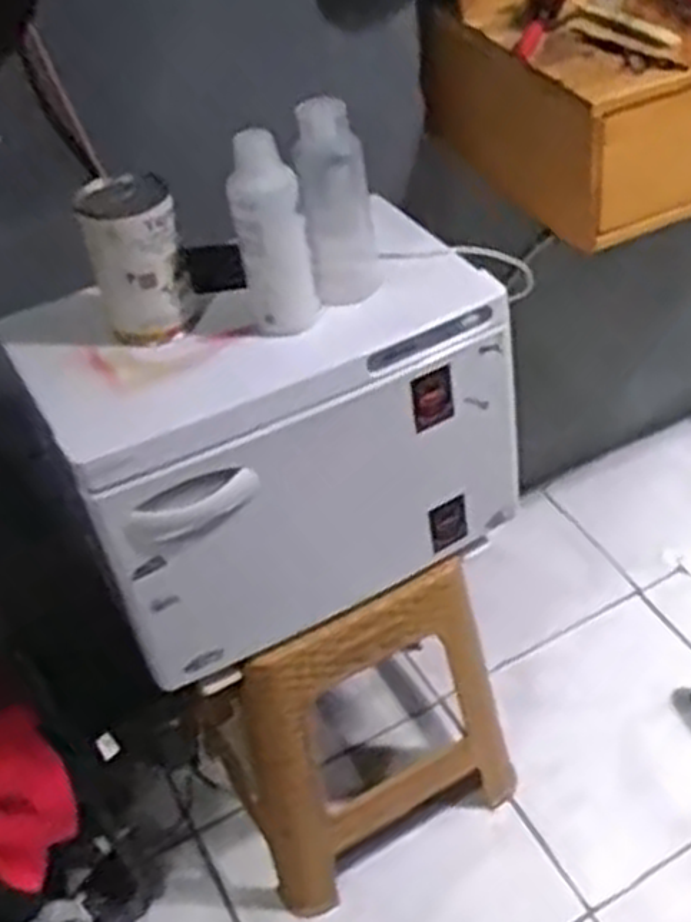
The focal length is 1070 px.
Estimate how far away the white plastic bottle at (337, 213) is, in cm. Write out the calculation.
Opposite edges: (318, 95), (352, 305)
Actual size ≈ 20.6 cm
Size in pixels = √((352 - 318)² + (305 - 95)²) = 213 px
Distance = focal length · actual size / size in pixels = 1070 · 20.6 / 213 = 103.5 cm
